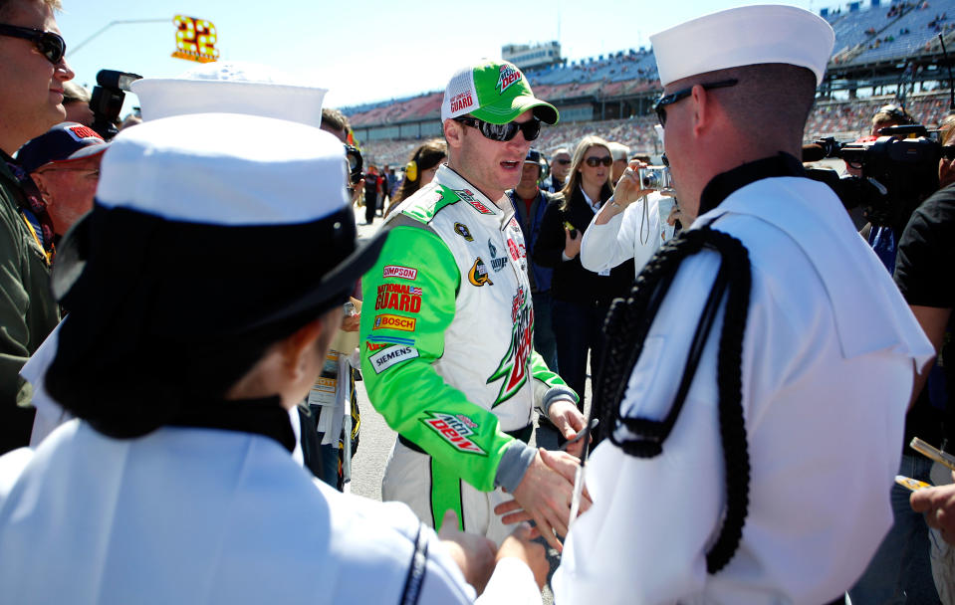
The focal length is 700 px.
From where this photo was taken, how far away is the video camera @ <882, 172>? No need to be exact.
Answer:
Looks like 163 cm.
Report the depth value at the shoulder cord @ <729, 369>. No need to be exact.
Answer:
Maybe 74 cm.
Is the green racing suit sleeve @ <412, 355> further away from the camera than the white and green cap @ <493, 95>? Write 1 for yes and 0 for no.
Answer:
0
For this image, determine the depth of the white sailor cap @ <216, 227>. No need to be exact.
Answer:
I'd say 59 cm.
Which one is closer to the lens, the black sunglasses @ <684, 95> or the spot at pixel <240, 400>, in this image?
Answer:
the spot at pixel <240, 400>
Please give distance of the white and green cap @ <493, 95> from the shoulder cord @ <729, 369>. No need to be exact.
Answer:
Around 86 cm, point to point.
